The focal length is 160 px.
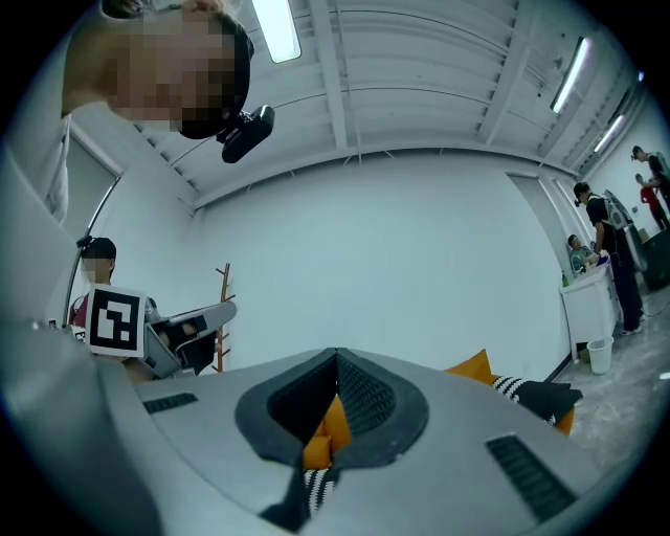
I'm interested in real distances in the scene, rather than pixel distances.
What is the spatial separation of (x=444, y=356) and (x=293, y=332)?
1.033 meters

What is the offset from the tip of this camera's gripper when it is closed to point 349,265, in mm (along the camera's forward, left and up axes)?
(1044, -102, 69)

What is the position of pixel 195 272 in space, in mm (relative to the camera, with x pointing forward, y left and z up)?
(1368, 1515, -54)

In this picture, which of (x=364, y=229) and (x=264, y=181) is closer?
(x=364, y=229)

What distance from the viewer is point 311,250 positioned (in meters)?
1.238

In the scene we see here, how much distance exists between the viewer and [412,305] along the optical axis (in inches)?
38.75

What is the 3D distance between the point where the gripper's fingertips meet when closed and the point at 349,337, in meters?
0.964

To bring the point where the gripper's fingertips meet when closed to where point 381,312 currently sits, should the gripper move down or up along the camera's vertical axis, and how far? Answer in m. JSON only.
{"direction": "down", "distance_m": 0.244}

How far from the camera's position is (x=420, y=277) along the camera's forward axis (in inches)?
40.88

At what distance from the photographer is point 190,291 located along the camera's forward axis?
4.253ft

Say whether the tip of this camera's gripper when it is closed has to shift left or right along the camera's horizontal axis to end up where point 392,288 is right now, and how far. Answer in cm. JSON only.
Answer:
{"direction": "right", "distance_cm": 39.0}

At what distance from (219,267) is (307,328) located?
106.9cm

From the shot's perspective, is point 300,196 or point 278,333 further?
point 300,196

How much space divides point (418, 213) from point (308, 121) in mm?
1339

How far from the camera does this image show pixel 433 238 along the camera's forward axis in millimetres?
1120

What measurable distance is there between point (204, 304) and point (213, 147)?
5.197 ft

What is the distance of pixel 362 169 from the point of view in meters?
1.486

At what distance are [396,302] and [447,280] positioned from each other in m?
0.423

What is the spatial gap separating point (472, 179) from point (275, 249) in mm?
2154

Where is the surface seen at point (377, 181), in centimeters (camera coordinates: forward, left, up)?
(139.4, -39.8, 83.3)

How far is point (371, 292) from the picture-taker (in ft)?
3.476

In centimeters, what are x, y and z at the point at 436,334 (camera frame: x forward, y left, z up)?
(89.4, -65.6, -44.0)

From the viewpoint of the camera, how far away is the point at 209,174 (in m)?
1.391

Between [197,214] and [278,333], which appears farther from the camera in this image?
[197,214]

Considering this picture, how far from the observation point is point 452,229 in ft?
3.666
